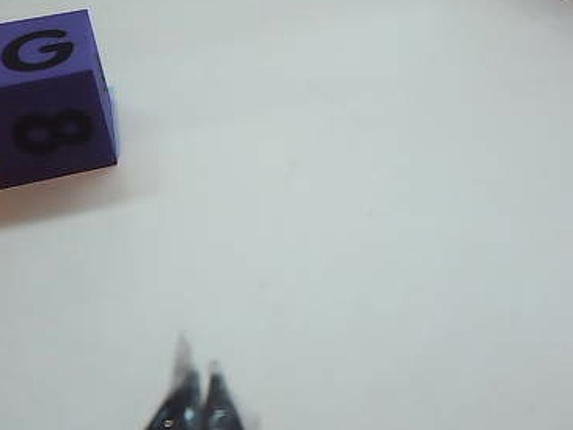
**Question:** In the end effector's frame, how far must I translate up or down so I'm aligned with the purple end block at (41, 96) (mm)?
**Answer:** Down: 60 mm.

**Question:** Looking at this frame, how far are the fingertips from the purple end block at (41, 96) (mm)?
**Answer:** ~208 mm.

